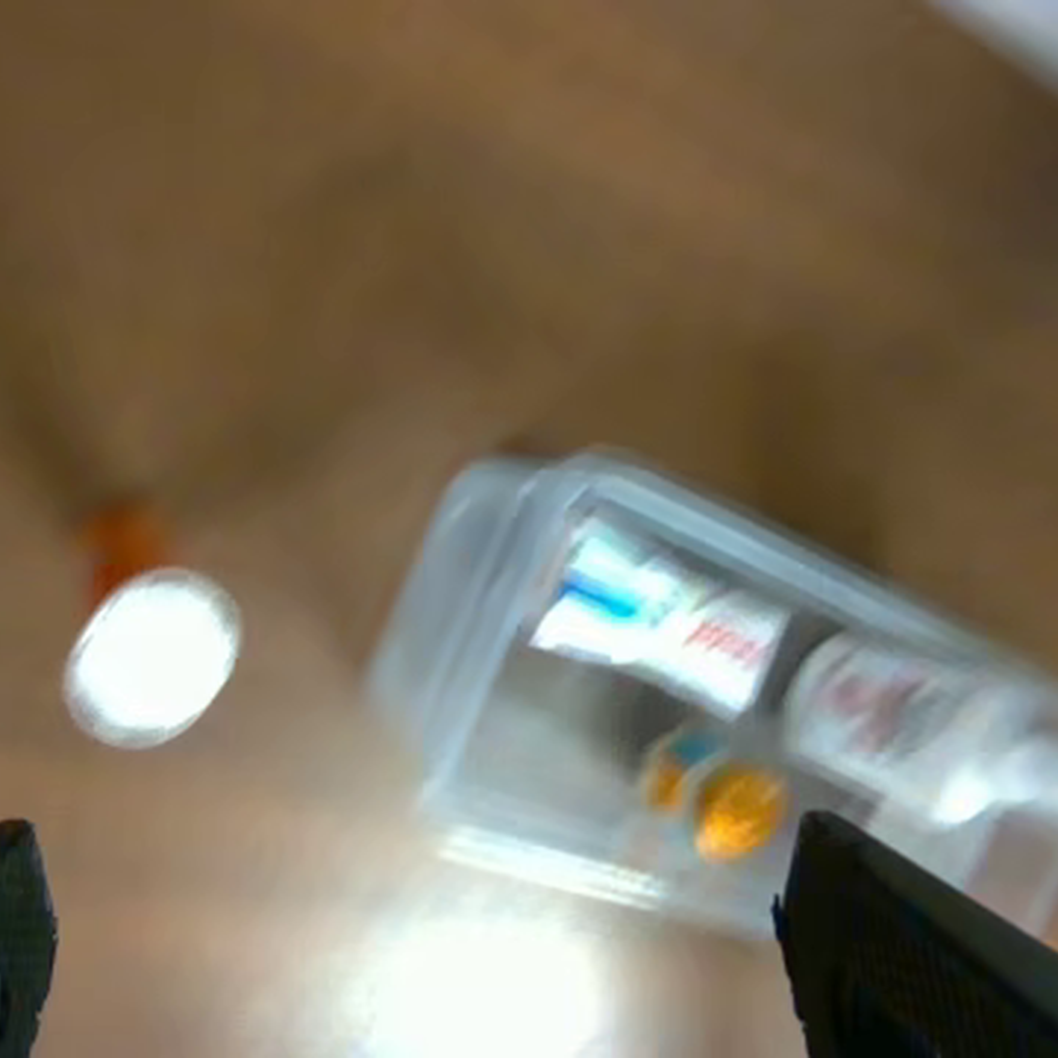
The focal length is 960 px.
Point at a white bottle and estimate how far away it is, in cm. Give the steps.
Location: (909, 724)
Endpoints: (935, 825), (975, 672)
Size in the image = sqrt((975 - 935)^2 + (825 - 672)^2) = 158 px
Real size: about 6.6 cm
Depth = focal length * real size / size in the image = 960 * 6.6 / 158 = 40.1 cm
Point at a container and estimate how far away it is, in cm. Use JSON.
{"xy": [530, 724], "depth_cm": 42.0}
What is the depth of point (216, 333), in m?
0.344
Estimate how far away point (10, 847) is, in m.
0.087
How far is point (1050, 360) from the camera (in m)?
0.493
